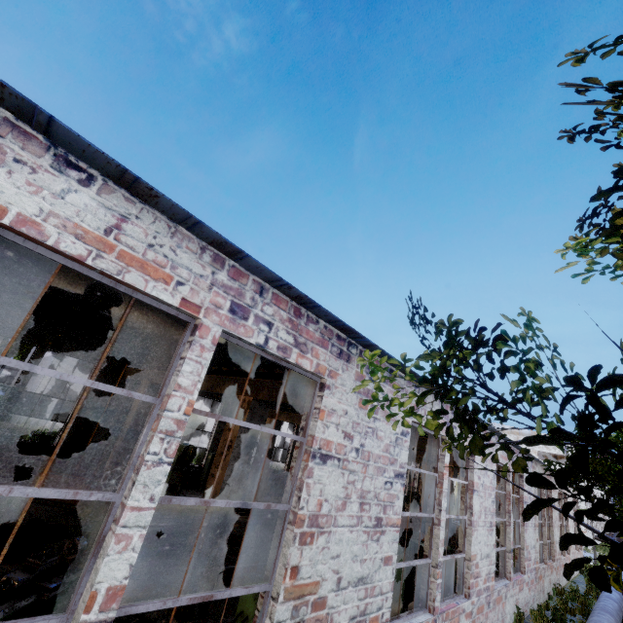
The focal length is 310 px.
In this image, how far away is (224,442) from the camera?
22.1ft

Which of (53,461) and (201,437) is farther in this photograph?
(201,437)

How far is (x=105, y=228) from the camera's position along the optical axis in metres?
2.50

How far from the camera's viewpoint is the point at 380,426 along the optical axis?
5074mm

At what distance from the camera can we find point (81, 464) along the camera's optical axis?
38.7 feet

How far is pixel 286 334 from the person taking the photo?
379 centimetres

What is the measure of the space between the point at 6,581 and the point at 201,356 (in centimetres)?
320

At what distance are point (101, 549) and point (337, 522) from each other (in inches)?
110

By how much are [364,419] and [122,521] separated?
3.30 m

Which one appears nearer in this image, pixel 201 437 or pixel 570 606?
pixel 570 606

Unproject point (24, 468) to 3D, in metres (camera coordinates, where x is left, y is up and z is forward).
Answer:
(9.08, -4.98, 9.87)

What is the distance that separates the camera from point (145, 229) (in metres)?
2.72

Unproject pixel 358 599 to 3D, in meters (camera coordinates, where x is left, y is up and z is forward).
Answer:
(-0.65, -3.96, 4.29)

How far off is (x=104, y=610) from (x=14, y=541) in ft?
21.9

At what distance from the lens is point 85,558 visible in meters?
4.08

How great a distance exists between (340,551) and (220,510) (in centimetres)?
307

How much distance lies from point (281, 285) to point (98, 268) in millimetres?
1764

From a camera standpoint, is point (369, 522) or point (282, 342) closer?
point (282, 342)

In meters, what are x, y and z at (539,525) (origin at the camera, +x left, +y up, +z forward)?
(-10.24, -9.58, 13.97)

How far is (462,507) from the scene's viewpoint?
7824 mm

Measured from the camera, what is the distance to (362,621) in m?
4.30

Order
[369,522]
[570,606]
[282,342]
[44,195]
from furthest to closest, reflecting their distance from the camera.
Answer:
[570,606], [369,522], [282,342], [44,195]

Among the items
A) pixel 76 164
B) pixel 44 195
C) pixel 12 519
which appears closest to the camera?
pixel 44 195
